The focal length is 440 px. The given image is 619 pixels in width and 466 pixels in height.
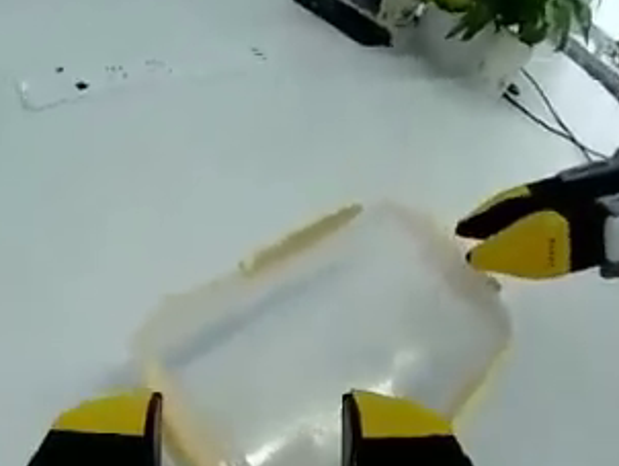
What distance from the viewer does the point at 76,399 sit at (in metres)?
0.177

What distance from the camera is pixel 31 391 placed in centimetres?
16.8

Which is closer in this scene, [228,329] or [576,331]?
[228,329]

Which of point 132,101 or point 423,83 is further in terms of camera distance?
point 423,83

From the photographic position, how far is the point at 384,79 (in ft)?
1.729

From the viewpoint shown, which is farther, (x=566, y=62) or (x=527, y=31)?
(x=566, y=62)

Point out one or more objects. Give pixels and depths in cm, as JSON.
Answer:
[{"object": "power strip", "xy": [142, 74], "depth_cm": 35.8}, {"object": "food container", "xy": [312, 354], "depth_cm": 24.3}]

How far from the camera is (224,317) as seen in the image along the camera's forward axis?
0.781ft

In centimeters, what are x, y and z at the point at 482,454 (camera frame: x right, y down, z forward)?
(11.3, 14.0, 23.4)

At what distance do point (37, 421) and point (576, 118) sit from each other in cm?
103.8

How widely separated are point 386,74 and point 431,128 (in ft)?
0.363

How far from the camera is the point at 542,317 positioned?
0.337 meters

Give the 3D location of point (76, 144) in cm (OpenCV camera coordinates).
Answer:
(-16.7, -6.2, 27.6)

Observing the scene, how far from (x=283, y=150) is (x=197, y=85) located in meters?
0.108

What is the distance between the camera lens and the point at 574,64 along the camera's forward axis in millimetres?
1388

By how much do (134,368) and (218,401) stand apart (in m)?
0.046

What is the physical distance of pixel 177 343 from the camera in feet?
0.713

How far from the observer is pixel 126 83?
341 millimetres
